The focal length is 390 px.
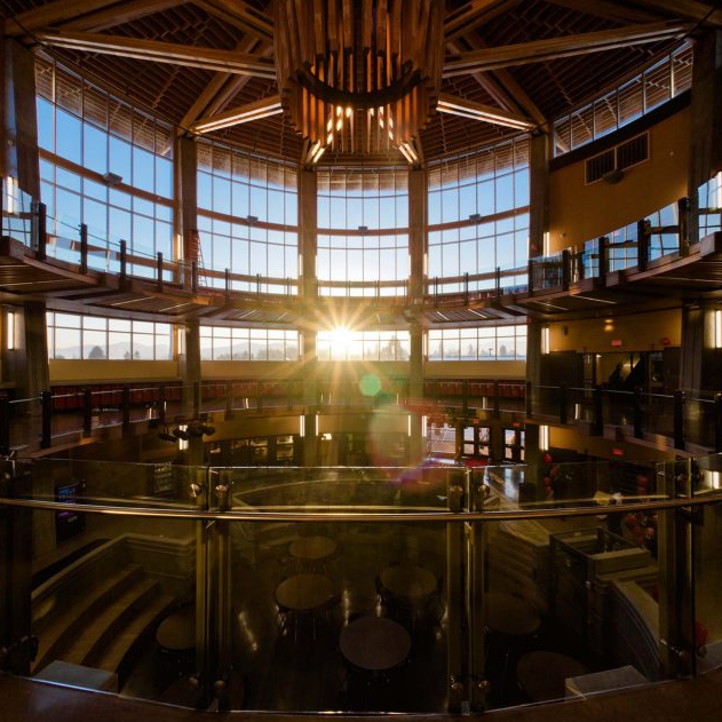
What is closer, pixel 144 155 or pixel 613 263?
pixel 613 263

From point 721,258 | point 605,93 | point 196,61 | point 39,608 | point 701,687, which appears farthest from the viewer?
point 605,93

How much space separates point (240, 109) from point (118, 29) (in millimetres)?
5071

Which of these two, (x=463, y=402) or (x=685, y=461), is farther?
(x=463, y=402)

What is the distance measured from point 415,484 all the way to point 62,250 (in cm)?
1106

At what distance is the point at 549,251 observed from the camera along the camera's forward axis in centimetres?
1908

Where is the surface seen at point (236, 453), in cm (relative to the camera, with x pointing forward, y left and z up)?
(2092, 663, -493)

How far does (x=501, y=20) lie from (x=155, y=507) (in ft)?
66.4

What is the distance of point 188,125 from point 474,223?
16114 millimetres

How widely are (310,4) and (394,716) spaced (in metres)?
12.0

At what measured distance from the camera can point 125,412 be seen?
1139 centimetres

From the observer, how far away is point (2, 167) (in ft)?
38.4

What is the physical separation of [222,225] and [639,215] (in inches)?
819

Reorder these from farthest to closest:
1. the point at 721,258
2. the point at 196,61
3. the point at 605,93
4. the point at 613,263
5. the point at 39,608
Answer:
1. the point at 605,93
2. the point at 196,61
3. the point at 613,263
4. the point at 721,258
5. the point at 39,608

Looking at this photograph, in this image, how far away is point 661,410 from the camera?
10413 millimetres

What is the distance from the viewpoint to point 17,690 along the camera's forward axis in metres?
2.26

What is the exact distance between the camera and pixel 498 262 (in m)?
22.8

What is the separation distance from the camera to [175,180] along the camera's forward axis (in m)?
20.7

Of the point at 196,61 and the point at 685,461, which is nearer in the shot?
the point at 685,461

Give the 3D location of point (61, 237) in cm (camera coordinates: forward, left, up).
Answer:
(1005, 765, 315)

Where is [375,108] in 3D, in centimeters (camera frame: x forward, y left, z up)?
(845, -32, 543)

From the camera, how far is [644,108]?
15543mm

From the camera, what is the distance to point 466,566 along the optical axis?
2.54 meters
